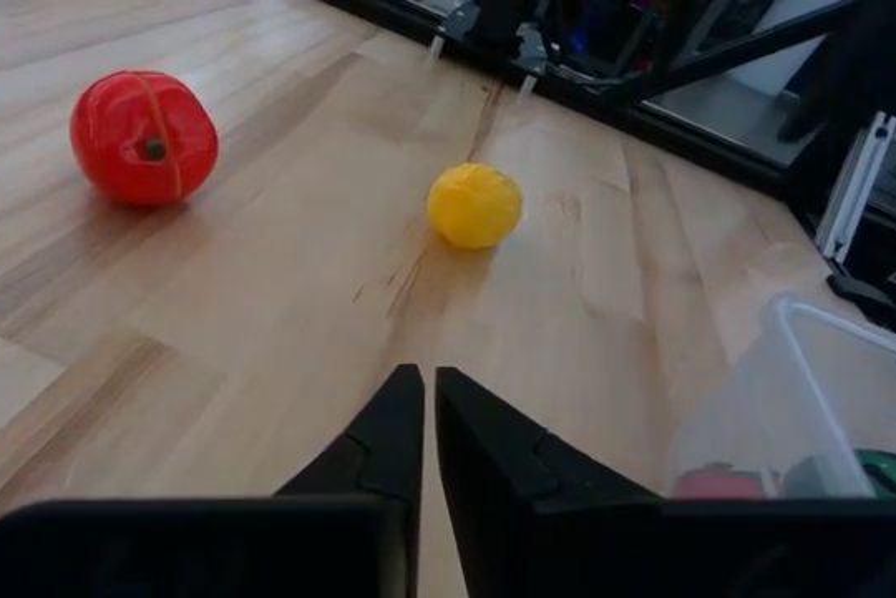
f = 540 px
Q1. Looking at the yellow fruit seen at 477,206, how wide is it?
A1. ~51 millimetres

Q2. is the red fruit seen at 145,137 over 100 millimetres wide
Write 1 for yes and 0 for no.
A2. 0

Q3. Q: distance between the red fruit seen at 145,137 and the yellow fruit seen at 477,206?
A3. ~160 millimetres

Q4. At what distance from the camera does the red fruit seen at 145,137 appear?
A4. ~219 millimetres

